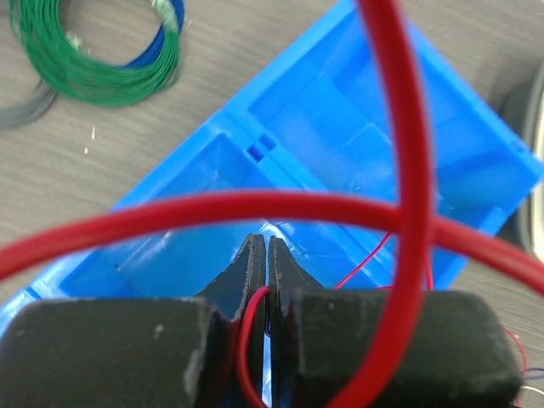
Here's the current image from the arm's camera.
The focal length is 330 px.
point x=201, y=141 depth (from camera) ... 20.6 cm.
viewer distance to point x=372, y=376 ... 3.0 cm.
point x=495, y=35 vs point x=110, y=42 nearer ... Point x=110, y=42.
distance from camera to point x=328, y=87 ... 34.3 cm.
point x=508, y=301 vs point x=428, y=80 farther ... Point x=508, y=301.
